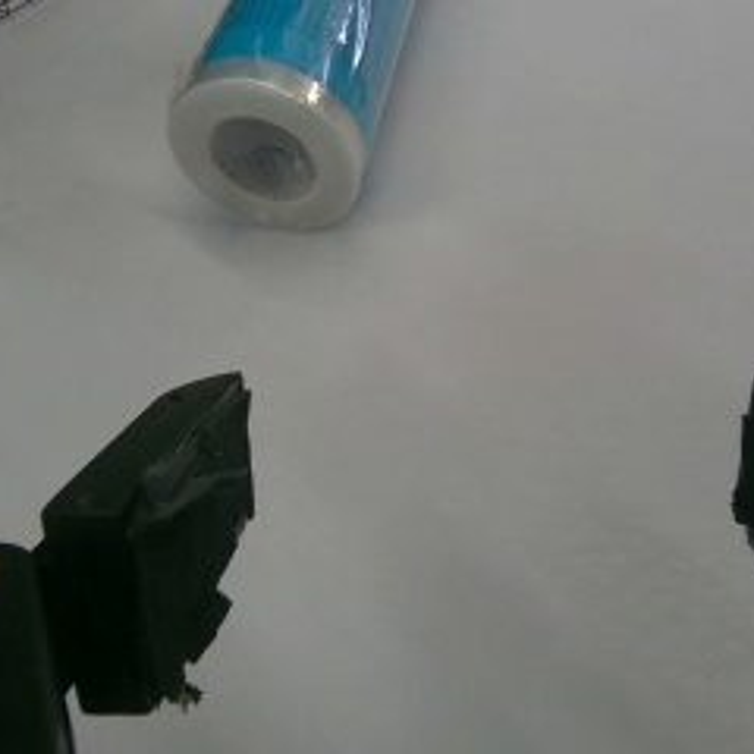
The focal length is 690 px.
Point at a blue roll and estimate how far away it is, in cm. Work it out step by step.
Position in the image: (281, 95)
Opposite edges: (192, 69), (376, 123)
Size in pixels = sqrt((376 - 192)^2 + (123 - 69)^2) = 192 px
Actual size ≈ 5.5 cm
Depth = focal length * actual size / size in pixels = 690 * 5.5 / 192 = 19.8 cm
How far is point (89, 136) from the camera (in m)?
0.269
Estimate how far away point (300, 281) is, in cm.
22.3
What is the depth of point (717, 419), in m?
0.186
